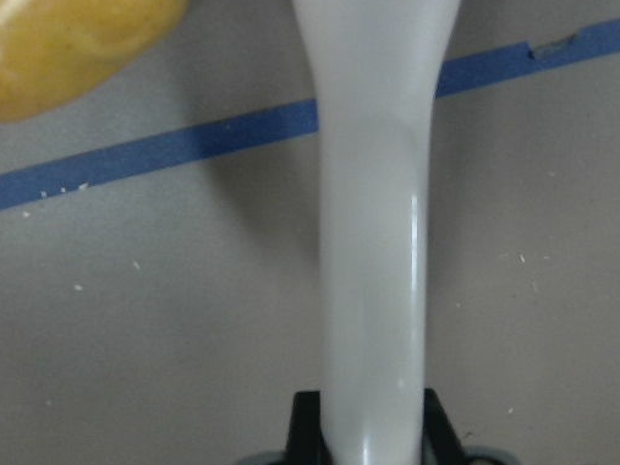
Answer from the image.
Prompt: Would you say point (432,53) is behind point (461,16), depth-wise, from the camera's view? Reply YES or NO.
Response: NO.

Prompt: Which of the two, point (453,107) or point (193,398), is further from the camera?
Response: Point (193,398).

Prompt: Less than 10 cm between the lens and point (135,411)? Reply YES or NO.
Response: NO.

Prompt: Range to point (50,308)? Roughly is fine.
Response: 18 cm.

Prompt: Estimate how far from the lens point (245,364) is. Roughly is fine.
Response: 20 cm.

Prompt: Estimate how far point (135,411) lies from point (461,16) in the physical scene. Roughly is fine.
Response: 17 cm.

